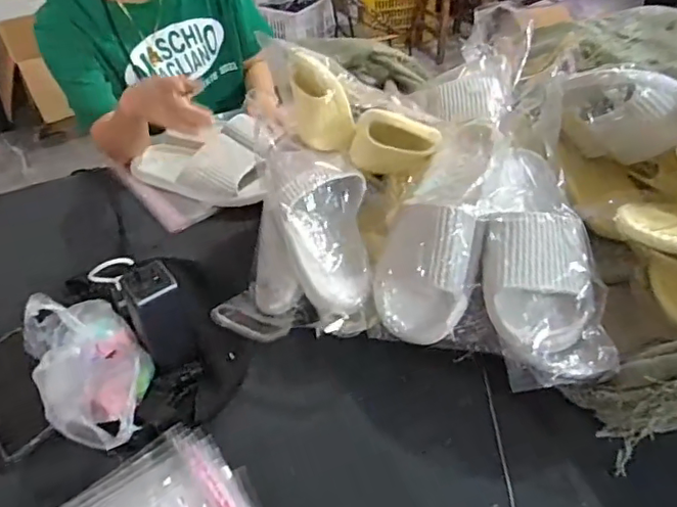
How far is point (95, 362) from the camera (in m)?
0.559
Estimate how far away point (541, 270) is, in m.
0.546
